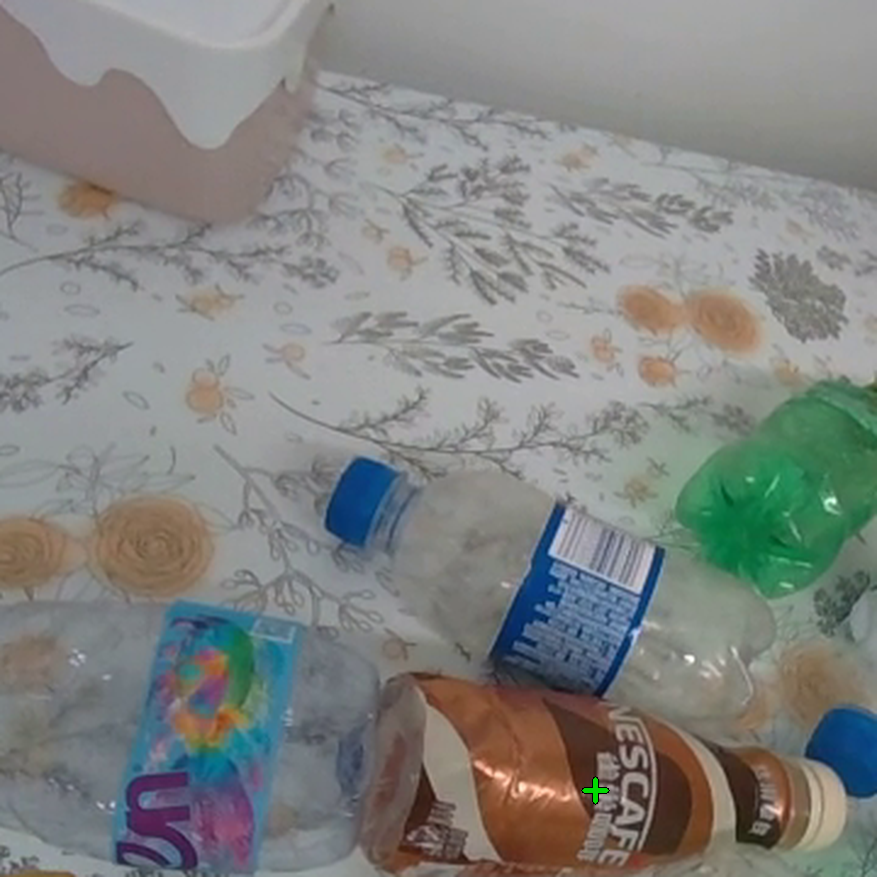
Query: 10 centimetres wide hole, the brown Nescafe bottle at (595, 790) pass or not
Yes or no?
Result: yes
